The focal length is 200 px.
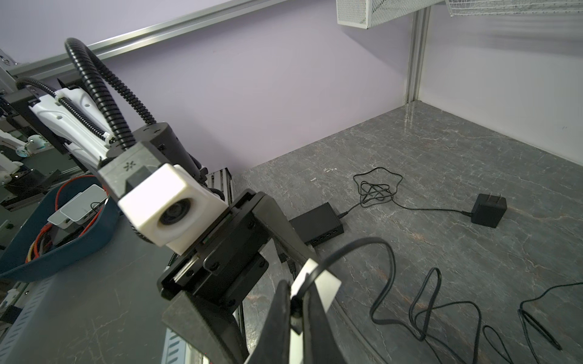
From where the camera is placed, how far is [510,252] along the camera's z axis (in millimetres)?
327

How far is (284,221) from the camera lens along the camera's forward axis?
16.3cm

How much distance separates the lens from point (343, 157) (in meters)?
0.604

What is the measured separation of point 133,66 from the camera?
0.489 m

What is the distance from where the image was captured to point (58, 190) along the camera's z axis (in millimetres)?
653

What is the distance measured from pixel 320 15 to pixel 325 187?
438mm

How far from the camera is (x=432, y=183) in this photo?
461 mm

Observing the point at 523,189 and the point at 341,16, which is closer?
the point at 523,189

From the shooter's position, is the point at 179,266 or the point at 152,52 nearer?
the point at 179,266

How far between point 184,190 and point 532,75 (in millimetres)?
709

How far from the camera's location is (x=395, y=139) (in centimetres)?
60.2

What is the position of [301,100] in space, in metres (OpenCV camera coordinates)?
(0.024, -0.227, 0.668)

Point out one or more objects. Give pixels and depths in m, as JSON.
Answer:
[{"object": "plug", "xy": [296, 305], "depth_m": 0.079}, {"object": "switch", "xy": [317, 224], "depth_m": 0.424}]

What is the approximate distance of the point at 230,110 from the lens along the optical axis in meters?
0.609

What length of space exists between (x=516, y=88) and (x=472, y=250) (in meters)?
0.409

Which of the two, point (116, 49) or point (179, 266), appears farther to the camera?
point (116, 49)

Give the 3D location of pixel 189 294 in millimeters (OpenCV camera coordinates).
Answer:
(-75, 79, 144)

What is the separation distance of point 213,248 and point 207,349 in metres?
0.058
